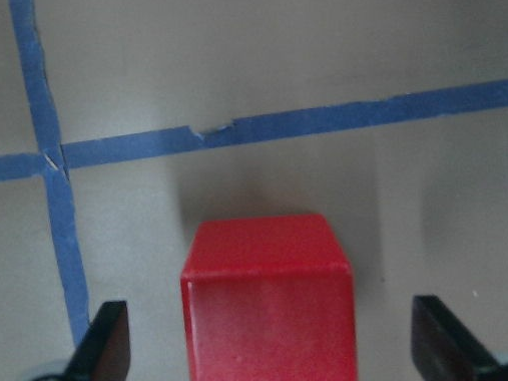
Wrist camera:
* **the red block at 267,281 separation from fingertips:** 3.5 centimeters
